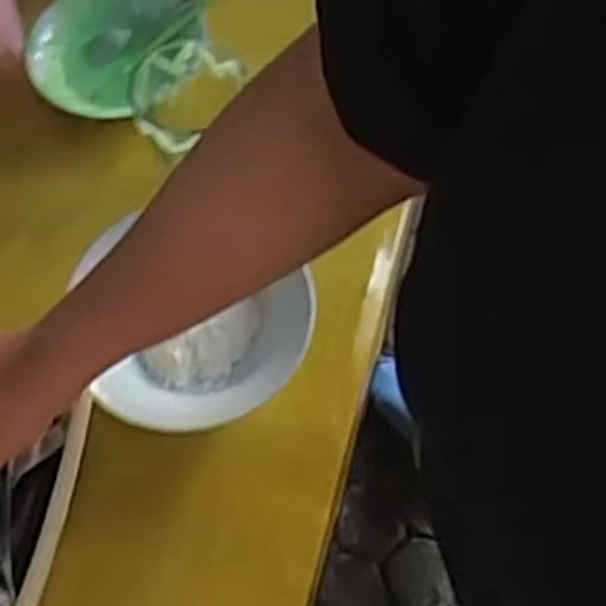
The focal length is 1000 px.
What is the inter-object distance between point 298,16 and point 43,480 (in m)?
0.442

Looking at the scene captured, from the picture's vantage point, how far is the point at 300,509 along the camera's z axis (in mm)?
652

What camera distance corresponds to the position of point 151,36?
80.5 centimetres

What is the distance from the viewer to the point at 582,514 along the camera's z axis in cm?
47.6

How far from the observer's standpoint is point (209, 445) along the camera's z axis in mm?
651

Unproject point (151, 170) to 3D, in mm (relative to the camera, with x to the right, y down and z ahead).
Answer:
(-115, -101, 745)

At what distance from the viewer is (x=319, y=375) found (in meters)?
0.691

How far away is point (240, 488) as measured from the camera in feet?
2.128

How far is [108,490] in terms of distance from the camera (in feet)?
2.083

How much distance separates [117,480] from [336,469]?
14.0 centimetres

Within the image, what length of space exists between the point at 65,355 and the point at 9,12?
1.184 feet

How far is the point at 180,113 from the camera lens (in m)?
0.860

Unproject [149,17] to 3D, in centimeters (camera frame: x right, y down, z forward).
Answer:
(-12.9, -23.9, 81.6)

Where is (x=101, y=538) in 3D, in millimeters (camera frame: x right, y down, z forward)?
(-124, 143, 627)

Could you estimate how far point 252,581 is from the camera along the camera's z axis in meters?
0.636
